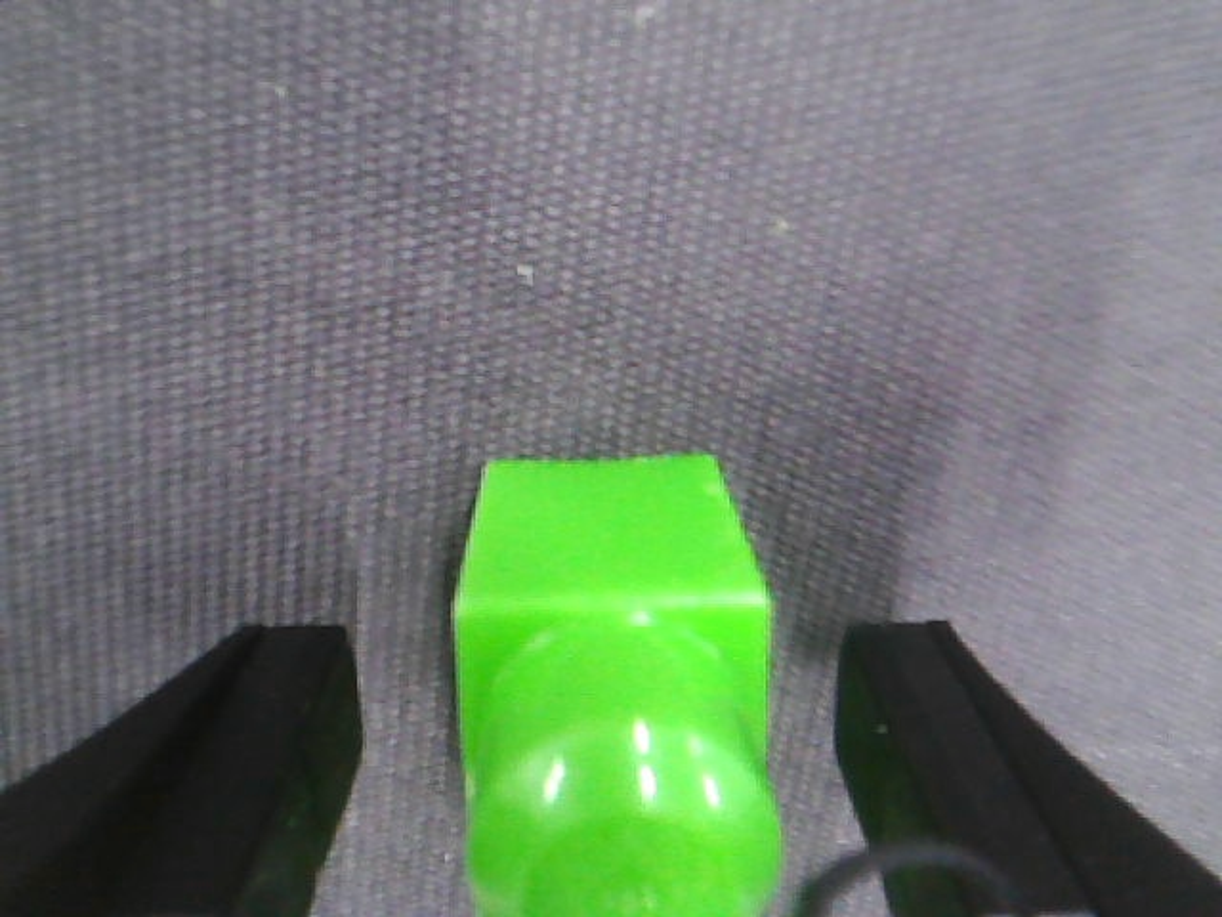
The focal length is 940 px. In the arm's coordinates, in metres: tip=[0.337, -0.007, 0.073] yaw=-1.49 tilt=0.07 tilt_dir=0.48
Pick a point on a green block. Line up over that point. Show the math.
Green block: pixel (602, 545)
Where the gripper would land: (587, 621)
Offset right in the picture ≈ 0.001 m
Offset up in the picture ≈ 0.022 m
Picture right, in the arm's axes = (cos(yaw), sin(yaw)) = (cos(-1.49), sin(-1.49)) = (0.081, -0.997)
Picture up, in the arm's axes = (-sin(yaw), cos(yaw)) = (0.997, 0.081)
Move = offset right × picture right + offset up × picture up = 0.001 × (0.081, -0.997) + 0.022 × (0.997, 0.081) = (0.022, 0.001) m
New position = tip + move = (0.337, -0.007) + (0.022, 0.001) = (0.359, -0.006) m
Length of the move = √(0.022² + 0.001²) = 0.022 m
Lined up to begin with (within 0.02 m)? 0.022 ≥ 0.02, so no
